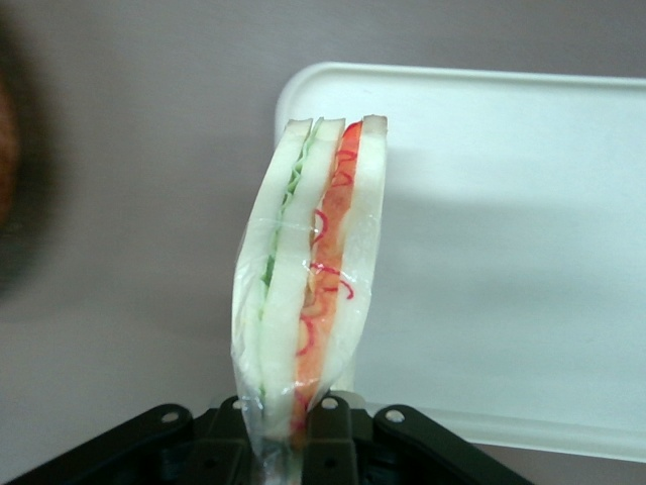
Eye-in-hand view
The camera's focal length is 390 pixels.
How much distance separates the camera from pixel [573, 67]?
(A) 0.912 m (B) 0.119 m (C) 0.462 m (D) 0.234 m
D
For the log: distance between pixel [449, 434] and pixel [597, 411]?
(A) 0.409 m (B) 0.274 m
B
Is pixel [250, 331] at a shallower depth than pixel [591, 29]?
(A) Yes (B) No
A
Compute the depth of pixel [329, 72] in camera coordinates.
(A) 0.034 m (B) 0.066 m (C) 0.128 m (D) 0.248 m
D
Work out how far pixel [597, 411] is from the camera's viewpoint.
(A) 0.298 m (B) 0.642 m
A
